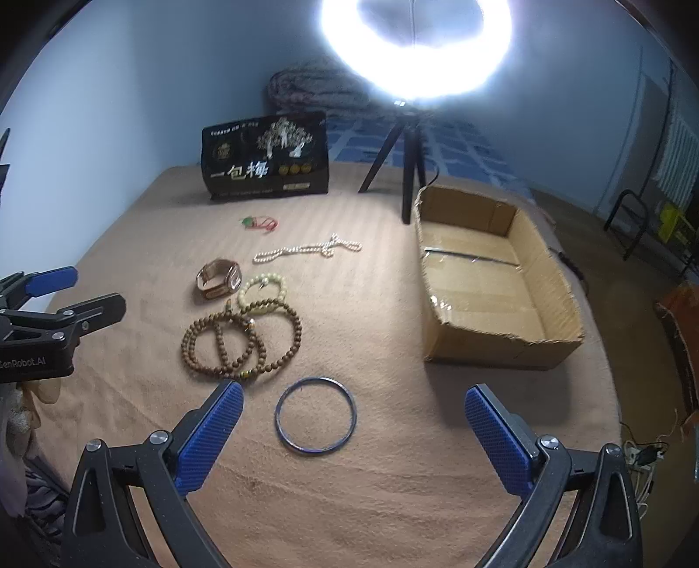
**Question:** what depth is pixel (519, 103) at
In meters, please.
**Answer:** approximately 1.021 m

**Question:** Distance, pixel (331, 413) to pixel (313, 162) (meters)?
**Answer:** approximately 0.392 m

**Question:** How far does the camera sit from pixel (357, 170) (meters)?
**Answer:** approximately 0.528 m

